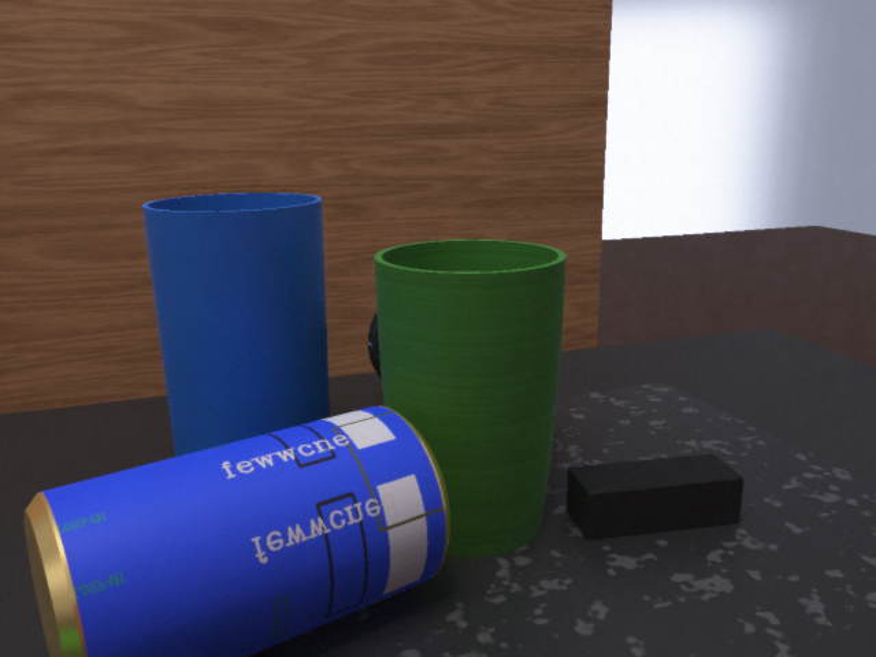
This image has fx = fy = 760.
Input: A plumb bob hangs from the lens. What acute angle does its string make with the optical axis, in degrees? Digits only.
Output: 74
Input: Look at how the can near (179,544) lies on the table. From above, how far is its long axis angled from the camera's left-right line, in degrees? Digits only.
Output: 35
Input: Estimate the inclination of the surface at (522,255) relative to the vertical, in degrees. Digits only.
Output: 0
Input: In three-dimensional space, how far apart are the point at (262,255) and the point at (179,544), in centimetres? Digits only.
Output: 13.1
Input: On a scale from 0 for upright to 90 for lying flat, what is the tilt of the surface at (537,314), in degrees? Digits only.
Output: 1
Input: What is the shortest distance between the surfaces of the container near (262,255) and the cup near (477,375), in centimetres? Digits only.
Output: 3.5
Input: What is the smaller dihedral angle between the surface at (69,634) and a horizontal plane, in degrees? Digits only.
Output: 77
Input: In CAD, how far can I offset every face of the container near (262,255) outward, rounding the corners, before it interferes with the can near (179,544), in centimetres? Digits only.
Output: 3.8
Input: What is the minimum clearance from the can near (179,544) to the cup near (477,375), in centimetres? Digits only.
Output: 0.7
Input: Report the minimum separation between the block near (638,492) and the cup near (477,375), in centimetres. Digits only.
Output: 1.0
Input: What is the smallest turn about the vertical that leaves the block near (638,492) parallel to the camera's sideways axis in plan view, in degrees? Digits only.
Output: 10
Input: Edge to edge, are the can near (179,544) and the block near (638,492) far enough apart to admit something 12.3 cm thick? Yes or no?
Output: No.
